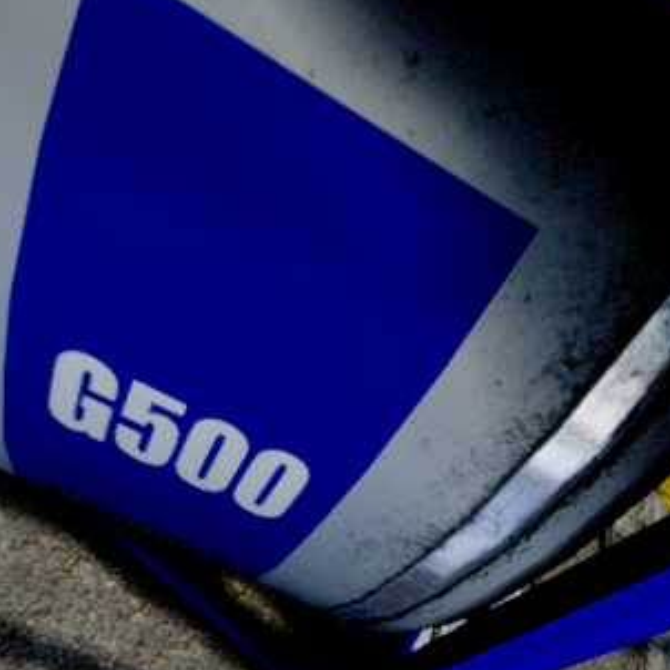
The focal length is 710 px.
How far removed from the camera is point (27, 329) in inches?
58.8

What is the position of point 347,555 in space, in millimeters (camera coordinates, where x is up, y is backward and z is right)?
(-566, -1752, 33)

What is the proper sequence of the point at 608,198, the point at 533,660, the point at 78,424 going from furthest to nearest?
the point at 533,660, the point at 78,424, the point at 608,198

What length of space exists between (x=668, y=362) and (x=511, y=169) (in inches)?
17.9

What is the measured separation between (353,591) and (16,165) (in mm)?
1291

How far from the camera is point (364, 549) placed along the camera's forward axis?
170 centimetres

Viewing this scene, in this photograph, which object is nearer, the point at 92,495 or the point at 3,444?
the point at 3,444

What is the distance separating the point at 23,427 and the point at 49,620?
4.44ft

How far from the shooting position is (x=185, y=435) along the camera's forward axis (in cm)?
159

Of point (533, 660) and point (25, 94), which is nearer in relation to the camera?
point (25, 94)

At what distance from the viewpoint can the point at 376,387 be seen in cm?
137

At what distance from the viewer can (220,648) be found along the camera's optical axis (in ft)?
9.46

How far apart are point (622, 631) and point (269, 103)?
1374 mm

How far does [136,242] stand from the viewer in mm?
1313

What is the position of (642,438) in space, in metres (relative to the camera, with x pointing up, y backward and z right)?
(-0.20, -1.31, 0.60)

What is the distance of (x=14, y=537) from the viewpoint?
2.89m

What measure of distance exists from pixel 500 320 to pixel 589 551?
320 centimetres

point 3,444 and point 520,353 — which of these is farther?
point 3,444

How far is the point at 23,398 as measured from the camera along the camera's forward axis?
167cm

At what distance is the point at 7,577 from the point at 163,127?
2247mm

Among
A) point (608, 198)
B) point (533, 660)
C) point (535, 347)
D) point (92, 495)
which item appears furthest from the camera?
point (92, 495)

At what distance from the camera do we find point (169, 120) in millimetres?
1210

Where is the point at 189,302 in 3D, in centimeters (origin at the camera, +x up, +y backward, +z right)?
(5, -136, -26)
